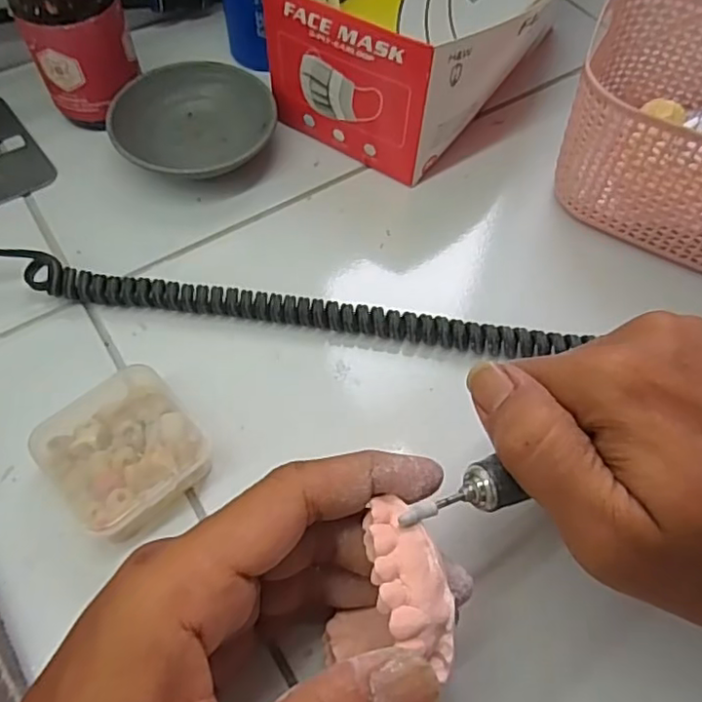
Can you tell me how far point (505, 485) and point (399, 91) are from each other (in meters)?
0.203

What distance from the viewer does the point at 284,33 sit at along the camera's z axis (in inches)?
12.21

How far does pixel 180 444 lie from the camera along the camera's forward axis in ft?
0.851

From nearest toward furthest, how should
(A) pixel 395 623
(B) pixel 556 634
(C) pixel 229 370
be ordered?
1. (A) pixel 395 623
2. (B) pixel 556 634
3. (C) pixel 229 370

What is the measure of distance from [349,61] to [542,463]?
222 mm

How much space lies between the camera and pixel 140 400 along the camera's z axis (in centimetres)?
26.9

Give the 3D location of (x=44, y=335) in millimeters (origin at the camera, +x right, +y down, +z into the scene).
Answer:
(-145, -8, 294)

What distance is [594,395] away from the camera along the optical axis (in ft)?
0.614

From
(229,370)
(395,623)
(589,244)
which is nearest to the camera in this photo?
(395,623)

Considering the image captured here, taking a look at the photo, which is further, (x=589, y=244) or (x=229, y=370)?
(x=589, y=244)

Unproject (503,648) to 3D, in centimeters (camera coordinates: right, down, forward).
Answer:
(5.7, 11.1, 23.4)

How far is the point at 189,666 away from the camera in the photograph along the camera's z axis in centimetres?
16.1

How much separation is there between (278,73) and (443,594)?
0.930 ft

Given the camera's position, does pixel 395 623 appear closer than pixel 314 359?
Yes

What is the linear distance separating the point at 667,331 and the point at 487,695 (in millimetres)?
144

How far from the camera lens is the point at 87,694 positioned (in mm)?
153

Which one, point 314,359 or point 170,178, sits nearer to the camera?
point 314,359

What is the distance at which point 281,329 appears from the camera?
11.76 inches

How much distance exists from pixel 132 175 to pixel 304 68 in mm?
113

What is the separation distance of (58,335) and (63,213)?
0.257 ft

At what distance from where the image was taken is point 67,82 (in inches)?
12.87

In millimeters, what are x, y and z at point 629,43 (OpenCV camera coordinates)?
(161, -178, 336)

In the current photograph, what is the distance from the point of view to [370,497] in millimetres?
196
